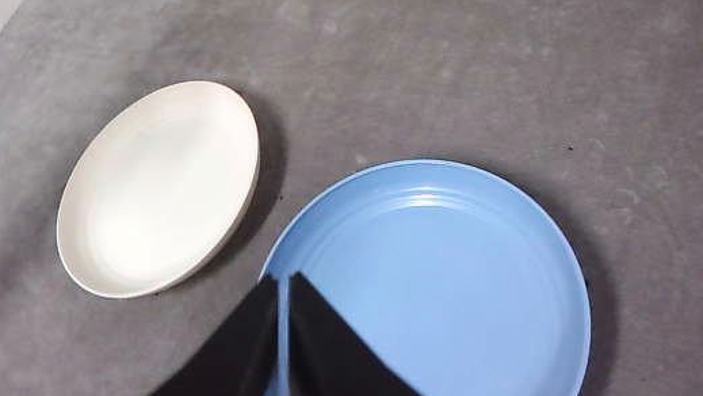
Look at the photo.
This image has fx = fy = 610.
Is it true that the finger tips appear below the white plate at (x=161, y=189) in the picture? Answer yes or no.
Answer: yes
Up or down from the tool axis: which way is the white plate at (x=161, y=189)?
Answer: down
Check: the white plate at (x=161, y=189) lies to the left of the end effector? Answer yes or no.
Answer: yes
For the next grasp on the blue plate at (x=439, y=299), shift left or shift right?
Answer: right
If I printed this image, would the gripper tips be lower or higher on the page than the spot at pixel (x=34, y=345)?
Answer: higher
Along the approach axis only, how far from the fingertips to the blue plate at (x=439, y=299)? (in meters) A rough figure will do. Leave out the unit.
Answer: 0.21
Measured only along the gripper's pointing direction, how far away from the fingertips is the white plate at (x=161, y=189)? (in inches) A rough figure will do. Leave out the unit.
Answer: 15
